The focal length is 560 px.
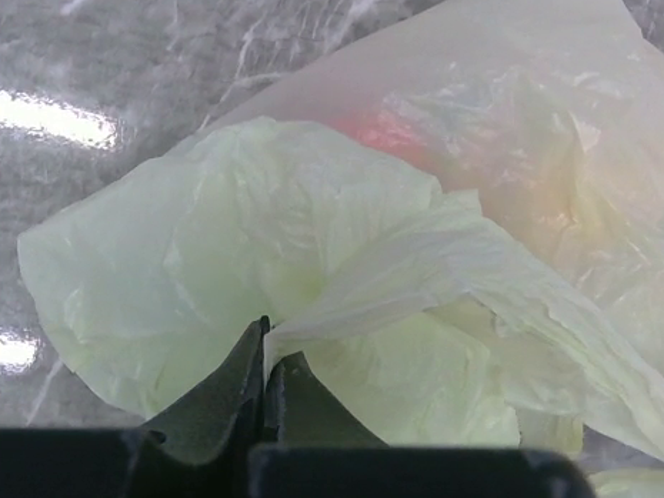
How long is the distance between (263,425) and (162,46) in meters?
0.233

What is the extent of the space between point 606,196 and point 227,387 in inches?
8.69

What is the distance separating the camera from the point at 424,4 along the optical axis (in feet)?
1.034

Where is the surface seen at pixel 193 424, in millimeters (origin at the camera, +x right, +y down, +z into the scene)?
(-20, 26, 79)

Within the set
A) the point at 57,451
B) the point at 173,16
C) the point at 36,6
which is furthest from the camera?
the point at 173,16

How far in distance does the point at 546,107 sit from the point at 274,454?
250 mm

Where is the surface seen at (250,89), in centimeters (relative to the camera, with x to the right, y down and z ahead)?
(-4.1, -8.1, 28.3)

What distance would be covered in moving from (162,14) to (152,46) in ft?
0.051

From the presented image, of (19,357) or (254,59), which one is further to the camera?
(254,59)

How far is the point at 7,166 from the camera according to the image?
245 millimetres

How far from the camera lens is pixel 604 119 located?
26.1cm

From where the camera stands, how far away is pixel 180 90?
27.0cm

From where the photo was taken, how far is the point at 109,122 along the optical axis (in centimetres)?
25.9

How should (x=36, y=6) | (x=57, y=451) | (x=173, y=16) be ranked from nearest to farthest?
(x=57, y=451) < (x=36, y=6) < (x=173, y=16)

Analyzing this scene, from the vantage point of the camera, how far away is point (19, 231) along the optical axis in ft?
0.815

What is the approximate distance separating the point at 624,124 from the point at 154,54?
22.1 cm

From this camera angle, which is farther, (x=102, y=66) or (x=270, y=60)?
(x=270, y=60)

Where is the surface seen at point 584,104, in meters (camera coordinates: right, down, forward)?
(0.112, -0.064, 0.258)

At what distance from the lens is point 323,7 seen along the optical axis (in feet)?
0.963

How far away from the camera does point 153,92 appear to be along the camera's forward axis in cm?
26.6

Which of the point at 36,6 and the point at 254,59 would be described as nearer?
the point at 36,6

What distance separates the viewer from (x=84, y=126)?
255 millimetres

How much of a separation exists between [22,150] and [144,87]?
6.3 centimetres
